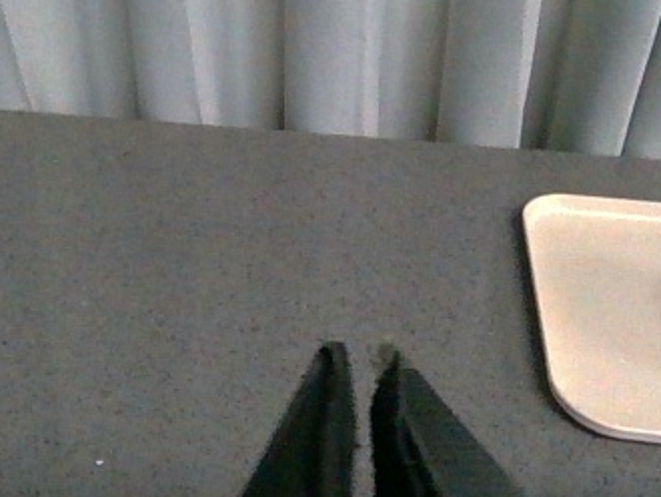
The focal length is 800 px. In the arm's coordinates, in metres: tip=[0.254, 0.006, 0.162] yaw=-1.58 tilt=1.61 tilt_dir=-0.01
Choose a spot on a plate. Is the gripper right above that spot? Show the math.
Plate: pixel (645, 309)
Going straight down, the gripper lands: below the image
Error right in the image: about 0.219 m
Error up in the image: about 0.320 m
Image right, in the arm's axes = (cos(yaw), sin(yaw)) = (cos(-1.58), sin(-1.58)) = (-0.009, -1.000)
Image up, in the arm's axes = (-sin(yaw), cos(yaw)) = (1.000, -0.009)
Move = error right * image right + error up * image up = 0.219 * (-0.009, -1.000) + 0.320 * (1.000, -0.009) = (0.318, -0.222) m
Target = tip + move = (0.254, 0.006) + (0.318, -0.222) = (0.572, -0.216) m
Distance to move = sqrt(0.318^2 + (-0.222)^2) = 0.388 m
Lined up (within 0.02 m)? 0.388 >= 0.02, so no
